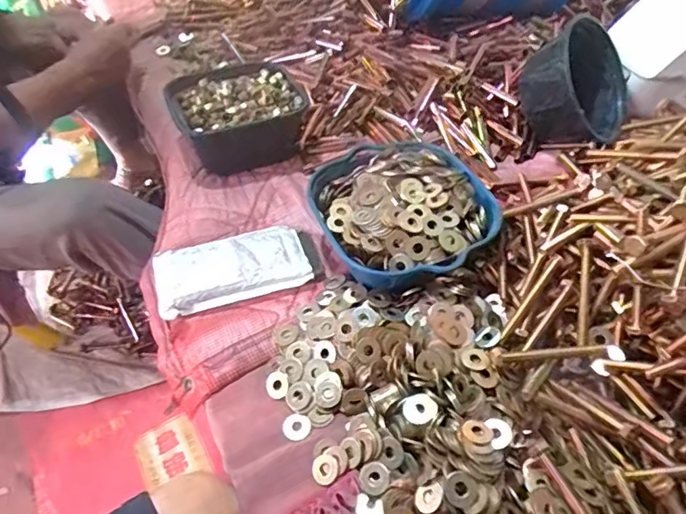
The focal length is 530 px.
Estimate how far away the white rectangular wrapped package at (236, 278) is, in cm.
58.4
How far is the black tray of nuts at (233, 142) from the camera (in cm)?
72.5
